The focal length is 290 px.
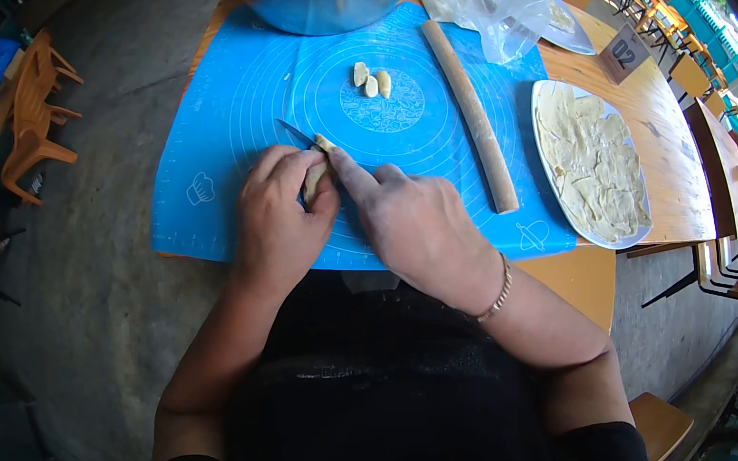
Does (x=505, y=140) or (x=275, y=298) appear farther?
(x=505, y=140)

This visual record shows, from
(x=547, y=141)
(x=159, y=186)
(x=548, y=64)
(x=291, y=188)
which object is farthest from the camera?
(x=548, y=64)

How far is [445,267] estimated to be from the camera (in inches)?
7.91

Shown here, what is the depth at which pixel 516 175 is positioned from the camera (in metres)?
0.30

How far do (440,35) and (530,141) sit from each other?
173mm

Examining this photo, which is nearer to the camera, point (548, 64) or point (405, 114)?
point (405, 114)

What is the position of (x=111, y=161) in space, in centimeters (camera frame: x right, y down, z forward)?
(-140.4, -41.8, 111.3)

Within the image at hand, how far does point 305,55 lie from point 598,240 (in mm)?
418

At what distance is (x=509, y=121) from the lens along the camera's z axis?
31.2 cm

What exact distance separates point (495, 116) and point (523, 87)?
0.09 metres

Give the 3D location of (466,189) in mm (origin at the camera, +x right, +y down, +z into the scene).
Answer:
(99, -43, 287)

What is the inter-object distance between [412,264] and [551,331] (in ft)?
0.49

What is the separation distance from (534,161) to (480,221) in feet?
0.37

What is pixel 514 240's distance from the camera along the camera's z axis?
0.28 meters

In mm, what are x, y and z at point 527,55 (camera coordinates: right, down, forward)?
(249, -275, 345)

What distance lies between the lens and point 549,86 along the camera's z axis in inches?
12.03

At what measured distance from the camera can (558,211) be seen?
29.2 centimetres

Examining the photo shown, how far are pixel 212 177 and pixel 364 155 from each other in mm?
162

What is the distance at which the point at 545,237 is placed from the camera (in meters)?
0.29

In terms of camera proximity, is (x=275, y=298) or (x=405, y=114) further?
(x=405, y=114)

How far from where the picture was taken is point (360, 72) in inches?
11.56

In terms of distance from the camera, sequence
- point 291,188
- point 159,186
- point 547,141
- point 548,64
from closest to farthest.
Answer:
point 291,188, point 159,186, point 547,141, point 548,64

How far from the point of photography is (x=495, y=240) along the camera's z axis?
0.923 ft
